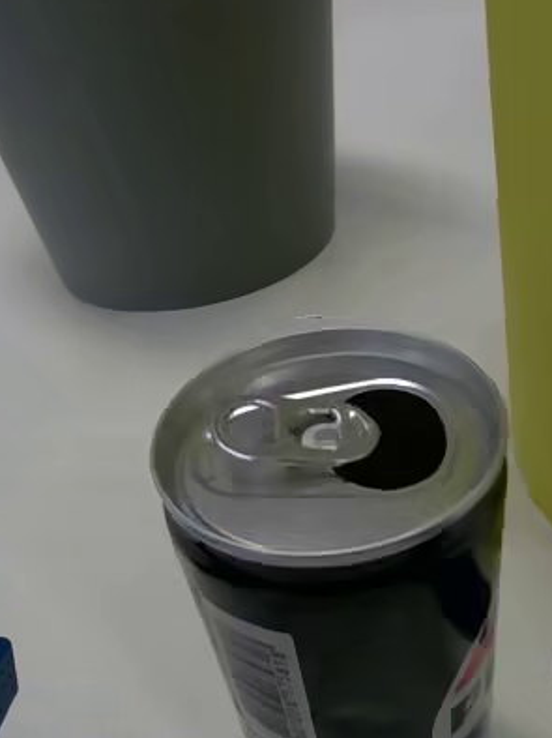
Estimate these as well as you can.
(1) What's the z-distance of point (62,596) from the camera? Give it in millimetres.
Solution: 220
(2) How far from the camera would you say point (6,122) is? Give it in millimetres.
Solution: 326
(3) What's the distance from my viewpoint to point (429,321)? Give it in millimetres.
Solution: 318
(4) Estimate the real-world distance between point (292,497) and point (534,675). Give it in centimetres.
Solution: 11.6
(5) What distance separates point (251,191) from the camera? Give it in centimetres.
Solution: 33.8
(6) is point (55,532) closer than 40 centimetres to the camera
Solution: yep
